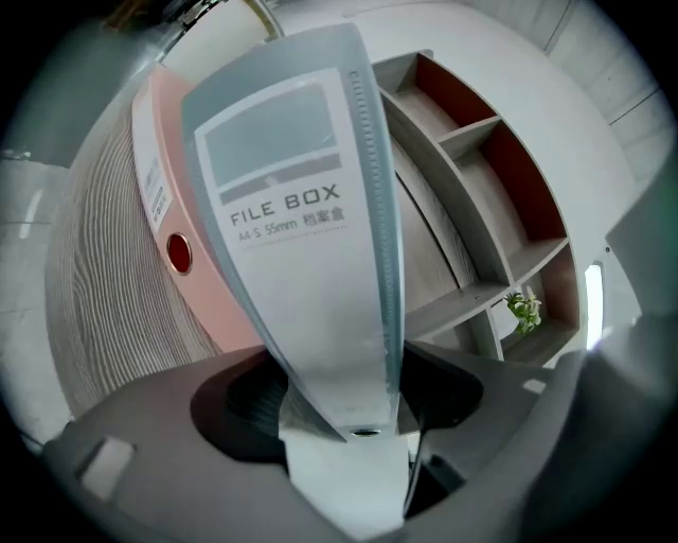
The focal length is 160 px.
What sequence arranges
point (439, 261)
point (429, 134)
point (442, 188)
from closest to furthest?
point (429, 134) < point (442, 188) < point (439, 261)

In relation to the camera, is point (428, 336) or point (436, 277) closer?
point (428, 336)

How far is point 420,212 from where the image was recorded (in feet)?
1.21

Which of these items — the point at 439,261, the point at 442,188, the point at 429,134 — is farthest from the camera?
the point at 439,261

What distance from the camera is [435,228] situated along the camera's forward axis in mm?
350

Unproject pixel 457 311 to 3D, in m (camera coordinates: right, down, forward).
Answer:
(0.225, 0.085, 0.265)

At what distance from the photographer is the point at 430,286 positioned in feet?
1.23

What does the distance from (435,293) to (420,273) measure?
6.8cm

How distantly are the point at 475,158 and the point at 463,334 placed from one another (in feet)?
1.61

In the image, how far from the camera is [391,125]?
1.071 ft

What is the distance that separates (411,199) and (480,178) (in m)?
0.22

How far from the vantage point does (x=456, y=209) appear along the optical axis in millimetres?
292

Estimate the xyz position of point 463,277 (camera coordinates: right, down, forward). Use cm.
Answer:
(30.2, 2.4, 33.9)

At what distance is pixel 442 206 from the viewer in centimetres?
33.6

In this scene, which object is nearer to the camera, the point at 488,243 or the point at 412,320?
the point at 488,243

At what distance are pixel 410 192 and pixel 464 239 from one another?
17.5 centimetres

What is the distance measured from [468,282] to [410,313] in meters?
0.17

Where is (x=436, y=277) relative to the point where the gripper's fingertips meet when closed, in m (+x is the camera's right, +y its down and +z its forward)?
(0.233, -0.029, 0.258)

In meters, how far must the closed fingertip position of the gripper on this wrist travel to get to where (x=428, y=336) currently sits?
0.22

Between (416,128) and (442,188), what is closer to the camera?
(416,128)

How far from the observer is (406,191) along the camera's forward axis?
1.221 feet

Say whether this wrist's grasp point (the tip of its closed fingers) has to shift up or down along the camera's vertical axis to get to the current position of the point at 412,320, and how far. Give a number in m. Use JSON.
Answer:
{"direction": "down", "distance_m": 0.069}

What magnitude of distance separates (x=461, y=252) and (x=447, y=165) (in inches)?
8.03

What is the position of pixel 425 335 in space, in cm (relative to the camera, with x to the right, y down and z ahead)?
(15.4, 12.5, 26.0)

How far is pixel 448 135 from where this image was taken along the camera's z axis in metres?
0.22

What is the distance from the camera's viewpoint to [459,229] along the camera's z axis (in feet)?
1.05
